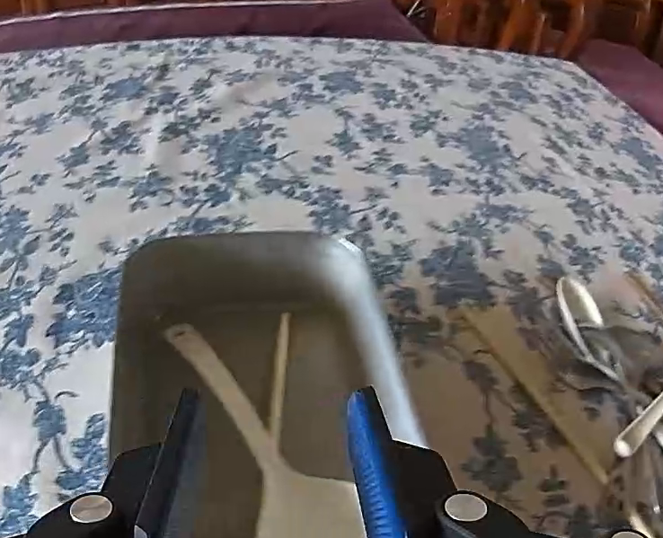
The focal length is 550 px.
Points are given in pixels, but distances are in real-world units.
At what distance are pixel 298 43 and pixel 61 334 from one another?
20.23 inches

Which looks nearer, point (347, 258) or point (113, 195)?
point (347, 258)

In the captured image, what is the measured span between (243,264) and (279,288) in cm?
2.7

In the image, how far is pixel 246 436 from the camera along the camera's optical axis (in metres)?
0.249

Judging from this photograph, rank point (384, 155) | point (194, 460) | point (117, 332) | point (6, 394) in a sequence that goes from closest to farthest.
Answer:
point (194, 460) < point (117, 332) < point (6, 394) < point (384, 155)

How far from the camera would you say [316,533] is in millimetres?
211

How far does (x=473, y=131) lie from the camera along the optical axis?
0.538m

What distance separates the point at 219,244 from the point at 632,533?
248 millimetres

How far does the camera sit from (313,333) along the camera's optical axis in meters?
0.311

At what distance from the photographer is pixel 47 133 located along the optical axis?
17.53 inches

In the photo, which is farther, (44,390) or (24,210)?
(24,210)

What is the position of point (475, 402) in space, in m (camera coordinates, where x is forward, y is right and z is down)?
(0.292, 0.080, 0.073)

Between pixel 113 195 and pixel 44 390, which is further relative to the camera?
pixel 113 195

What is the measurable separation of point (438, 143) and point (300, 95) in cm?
15.2

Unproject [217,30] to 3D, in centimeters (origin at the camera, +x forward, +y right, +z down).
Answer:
(99.9, -21.6, -47.1)

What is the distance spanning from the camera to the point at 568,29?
0.863 meters

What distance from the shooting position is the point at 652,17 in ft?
4.467

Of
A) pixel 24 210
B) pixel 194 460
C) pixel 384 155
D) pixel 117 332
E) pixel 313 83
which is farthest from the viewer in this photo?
pixel 313 83

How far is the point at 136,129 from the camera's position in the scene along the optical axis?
0.461m

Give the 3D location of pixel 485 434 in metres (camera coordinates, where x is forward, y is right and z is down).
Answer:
(0.277, 0.083, 0.087)

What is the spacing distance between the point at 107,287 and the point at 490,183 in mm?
322

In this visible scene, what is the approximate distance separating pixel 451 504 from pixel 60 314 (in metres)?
0.282

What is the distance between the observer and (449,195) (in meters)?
0.441
